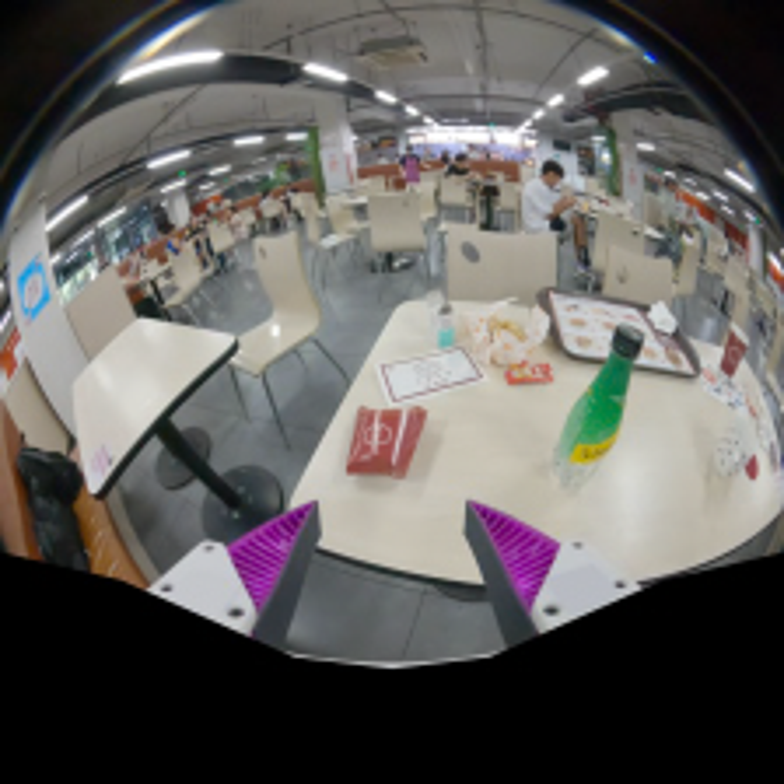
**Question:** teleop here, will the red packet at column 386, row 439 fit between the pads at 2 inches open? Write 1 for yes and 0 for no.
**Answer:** 0

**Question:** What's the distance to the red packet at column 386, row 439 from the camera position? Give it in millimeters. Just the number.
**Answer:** 379

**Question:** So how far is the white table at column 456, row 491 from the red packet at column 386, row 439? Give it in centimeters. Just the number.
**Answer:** 10.9

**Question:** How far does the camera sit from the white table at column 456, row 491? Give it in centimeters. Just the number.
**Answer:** 35.2

